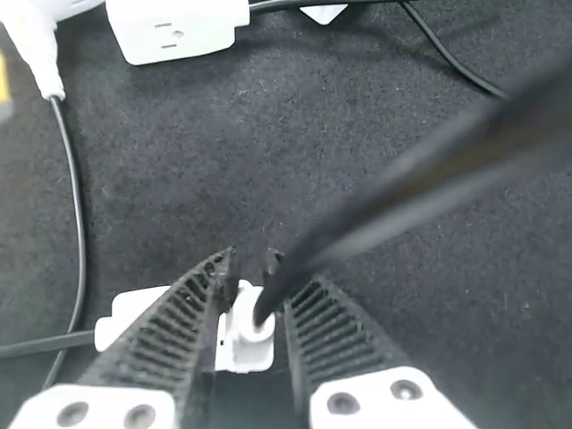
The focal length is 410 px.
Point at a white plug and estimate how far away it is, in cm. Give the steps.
Location: (155, 30)
Endpoints: (113, 32), (234, 32)
Apparent size = 234 - 113 = 121 px
True size ≈ 4.9 cm
Distance = focal length · true size / apparent size = 410 · 4.9 / 121 = 16.6 cm
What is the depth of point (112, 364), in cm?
8.0
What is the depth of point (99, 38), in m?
0.183
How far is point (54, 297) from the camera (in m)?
0.154
